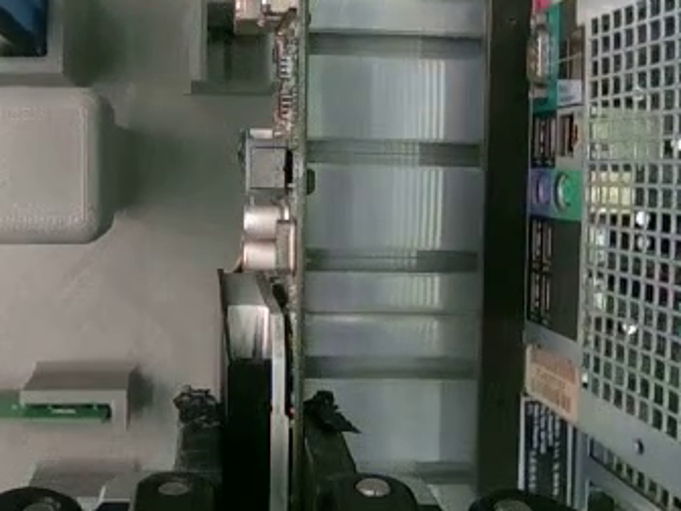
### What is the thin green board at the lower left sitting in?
The thin green board is sitting in a grey holder.

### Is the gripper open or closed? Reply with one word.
Closed

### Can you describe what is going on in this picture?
A gripper at the bottom of the view holds a circuit board seen edge-on, beside a metal computer case with ports and a mesh panel. To the left is a grey surface with a rounded grey box and several grey holders, one of them with a green board in it.

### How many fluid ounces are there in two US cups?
16 fluid ounces

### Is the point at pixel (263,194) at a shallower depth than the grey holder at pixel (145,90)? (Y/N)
Y.

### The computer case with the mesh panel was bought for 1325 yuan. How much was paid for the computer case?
1325 yuan

